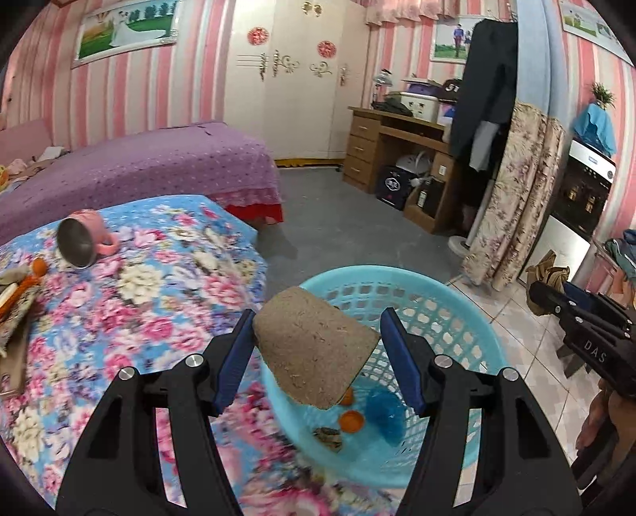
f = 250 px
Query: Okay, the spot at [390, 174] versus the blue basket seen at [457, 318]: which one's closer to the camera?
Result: the blue basket seen at [457, 318]
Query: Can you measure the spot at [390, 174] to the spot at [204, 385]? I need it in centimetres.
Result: 203.4 centimetres
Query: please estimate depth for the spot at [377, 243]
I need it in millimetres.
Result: 1374 millimetres
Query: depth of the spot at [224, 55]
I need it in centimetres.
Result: 194.9 centimetres
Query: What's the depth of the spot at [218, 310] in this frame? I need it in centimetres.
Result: 22.0 centimetres
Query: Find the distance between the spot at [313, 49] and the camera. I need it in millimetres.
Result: 1887 millimetres
